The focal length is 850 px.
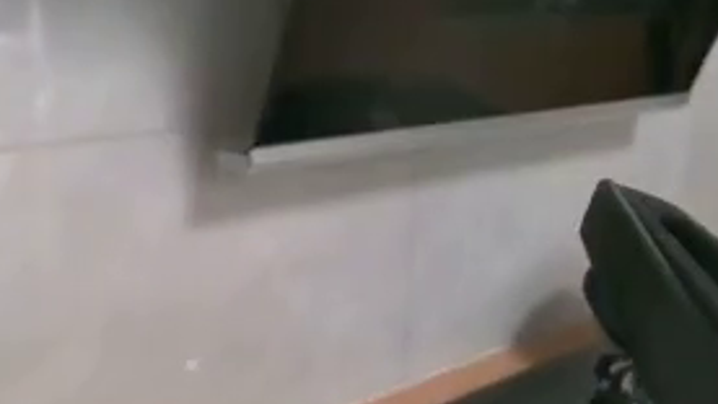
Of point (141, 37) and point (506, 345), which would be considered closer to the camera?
point (141, 37)

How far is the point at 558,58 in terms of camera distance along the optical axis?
1131mm

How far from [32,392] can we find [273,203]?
348mm

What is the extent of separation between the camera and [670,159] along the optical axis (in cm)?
163.8

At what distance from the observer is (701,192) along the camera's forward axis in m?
1.738

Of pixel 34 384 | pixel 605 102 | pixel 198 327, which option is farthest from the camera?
pixel 605 102

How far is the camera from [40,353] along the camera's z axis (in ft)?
2.654

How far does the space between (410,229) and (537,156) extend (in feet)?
0.969

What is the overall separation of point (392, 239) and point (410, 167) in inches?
3.91

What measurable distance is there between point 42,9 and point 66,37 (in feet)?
0.110

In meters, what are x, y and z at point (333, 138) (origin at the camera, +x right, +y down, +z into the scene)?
(-0.031, -0.065, 0.893)

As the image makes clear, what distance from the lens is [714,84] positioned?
5.495 ft

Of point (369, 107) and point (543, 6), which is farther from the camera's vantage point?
point (543, 6)

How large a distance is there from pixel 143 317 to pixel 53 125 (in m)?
0.235

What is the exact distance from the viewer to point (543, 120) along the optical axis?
1.166 metres

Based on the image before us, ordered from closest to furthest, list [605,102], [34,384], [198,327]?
[34,384] → [198,327] → [605,102]

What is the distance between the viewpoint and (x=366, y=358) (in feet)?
3.838

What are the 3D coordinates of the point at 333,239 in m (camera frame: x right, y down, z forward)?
(-0.037, 0.048, 1.078)

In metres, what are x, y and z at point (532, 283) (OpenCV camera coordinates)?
(0.272, 0.135, 1.438)

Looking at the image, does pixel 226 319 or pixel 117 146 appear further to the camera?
pixel 226 319

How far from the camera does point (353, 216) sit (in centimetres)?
109.7

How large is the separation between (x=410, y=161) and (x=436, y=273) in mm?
187

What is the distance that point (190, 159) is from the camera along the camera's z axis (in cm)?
89.9
